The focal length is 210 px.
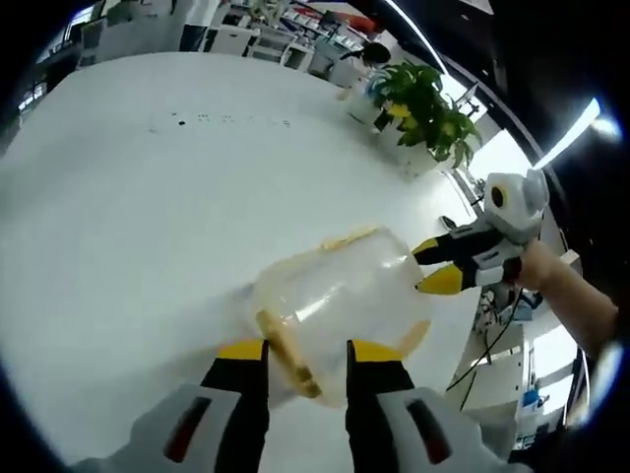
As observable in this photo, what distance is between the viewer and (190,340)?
13.8 cm

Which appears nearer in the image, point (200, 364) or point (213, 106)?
point (200, 364)

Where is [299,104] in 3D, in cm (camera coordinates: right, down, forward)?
(-3.1, -37.4, 46.8)

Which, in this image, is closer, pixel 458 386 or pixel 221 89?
pixel 221 89

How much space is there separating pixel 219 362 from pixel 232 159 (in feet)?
0.841

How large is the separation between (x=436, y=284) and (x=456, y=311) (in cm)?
32.5

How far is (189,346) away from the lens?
0.135 meters

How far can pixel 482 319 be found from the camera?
241.7 cm

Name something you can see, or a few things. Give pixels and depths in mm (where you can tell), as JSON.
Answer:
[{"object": "white table", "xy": [149, 217], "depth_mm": 163}, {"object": "clear plastic food container", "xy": [340, 292]}, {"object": "potted green plant", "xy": [425, 108], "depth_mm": 400}]

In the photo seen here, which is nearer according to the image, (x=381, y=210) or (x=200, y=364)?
(x=200, y=364)

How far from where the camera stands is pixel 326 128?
45.6 centimetres

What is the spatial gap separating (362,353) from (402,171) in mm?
608

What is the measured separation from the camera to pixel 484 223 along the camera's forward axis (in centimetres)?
19.5

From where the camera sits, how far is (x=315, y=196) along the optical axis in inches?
11.89

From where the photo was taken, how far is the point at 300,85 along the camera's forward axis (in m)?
0.588

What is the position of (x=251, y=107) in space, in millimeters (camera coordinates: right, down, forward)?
(-123, -281, 350)

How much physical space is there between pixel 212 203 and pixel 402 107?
0.493m

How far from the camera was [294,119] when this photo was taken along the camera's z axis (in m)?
0.404
